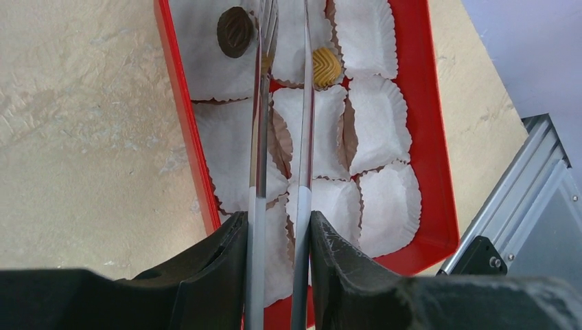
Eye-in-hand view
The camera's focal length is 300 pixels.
Given the gripper's current pointing direction, how far ahead of the fingertips is the red box at (420, 110)? -> Roughly 13.3 cm.
What side-to-side motion aligns the claw with the red box at (420, 110)? -> Around 11.9 cm right.
